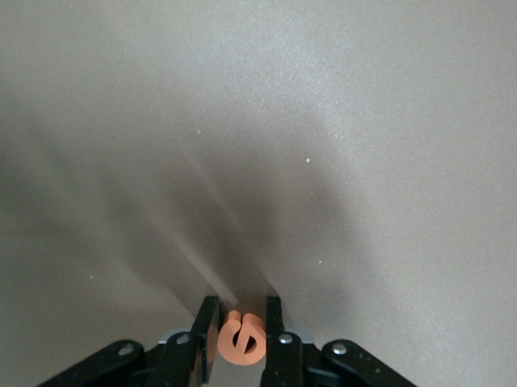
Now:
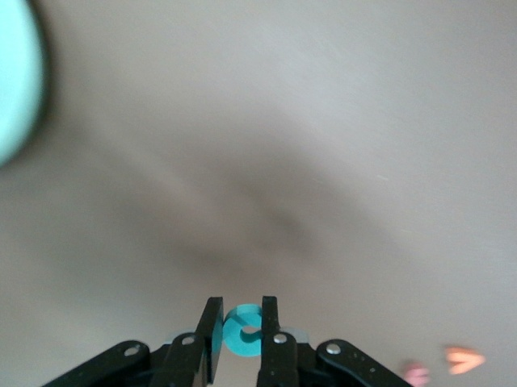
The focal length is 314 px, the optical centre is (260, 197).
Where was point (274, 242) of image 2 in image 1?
[98, 220]
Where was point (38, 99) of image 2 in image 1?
out of view
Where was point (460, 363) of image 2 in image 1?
out of view
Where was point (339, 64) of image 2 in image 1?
out of view
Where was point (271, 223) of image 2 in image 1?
[101, 186]
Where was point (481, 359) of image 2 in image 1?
out of view
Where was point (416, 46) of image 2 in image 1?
out of view
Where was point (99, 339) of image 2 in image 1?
out of view
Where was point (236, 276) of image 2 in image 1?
[18, 261]
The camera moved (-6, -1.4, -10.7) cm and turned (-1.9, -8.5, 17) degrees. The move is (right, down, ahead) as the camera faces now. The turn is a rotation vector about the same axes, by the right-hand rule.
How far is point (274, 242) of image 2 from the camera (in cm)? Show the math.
Same point in image 1: (98, 220)
Lens distortion: small
Without the rotation = (98, 220) rotated by (1.9, 8.5, -17) degrees = (164, 245)
Disparity in x = 164 - 274 = -110 px
Pixels from centre = 164 - 260 = -96 px
Depth = (focal length · move right - pixels from centre · move ahead) / disparity = (314 · (-6) - (-96) · (-10.7)) / (-110) = (-1884 - 1027.2) / (-110) = -2911.2 / (-110) = 26.5 cm
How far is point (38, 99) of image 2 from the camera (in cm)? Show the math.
Same point in image 1: out of view, so can't triangulate
Depth ≈ 25.0 cm
